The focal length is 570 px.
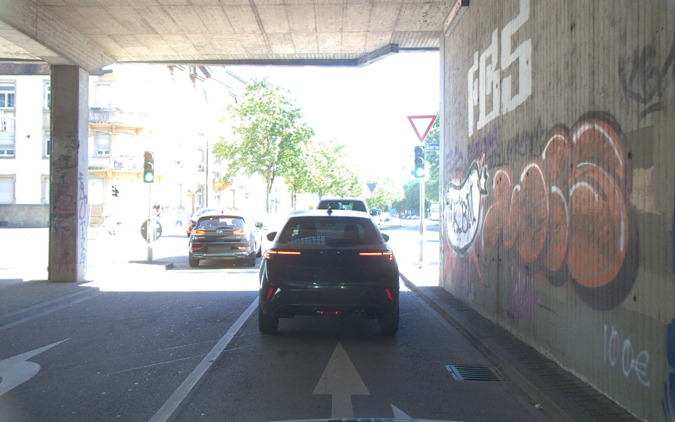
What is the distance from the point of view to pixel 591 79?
4.92 m

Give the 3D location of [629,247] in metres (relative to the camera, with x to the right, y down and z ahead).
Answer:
(2.17, 0.29, 4.29)

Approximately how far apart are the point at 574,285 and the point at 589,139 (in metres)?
1.29

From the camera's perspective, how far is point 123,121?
140ft

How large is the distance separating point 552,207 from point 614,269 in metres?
1.36

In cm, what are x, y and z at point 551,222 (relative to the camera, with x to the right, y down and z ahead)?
(213, 14, 580)

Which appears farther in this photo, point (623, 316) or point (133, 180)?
point (133, 180)

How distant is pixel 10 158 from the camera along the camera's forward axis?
43017 millimetres

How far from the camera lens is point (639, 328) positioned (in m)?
4.15

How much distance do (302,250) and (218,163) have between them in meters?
46.0

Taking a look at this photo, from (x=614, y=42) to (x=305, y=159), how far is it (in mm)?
49046

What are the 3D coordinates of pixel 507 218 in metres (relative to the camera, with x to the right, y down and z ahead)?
(2.10, 0.13, 7.23)

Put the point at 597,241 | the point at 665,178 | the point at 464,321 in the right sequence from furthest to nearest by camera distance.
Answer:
the point at 464,321 → the point at 597,241 → the point at 665,178

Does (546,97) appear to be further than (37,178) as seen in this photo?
No

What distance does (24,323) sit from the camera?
751 cm

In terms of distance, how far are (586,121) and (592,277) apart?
4.31 ft

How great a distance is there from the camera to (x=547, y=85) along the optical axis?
5963 mm

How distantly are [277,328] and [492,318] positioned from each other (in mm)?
3062

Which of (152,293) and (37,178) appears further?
(37,178)

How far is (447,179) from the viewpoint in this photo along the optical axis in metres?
11.0

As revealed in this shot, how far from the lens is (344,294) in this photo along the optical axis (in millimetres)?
6475

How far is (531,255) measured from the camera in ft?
21.0

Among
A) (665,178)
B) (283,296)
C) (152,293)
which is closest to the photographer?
(665,178)
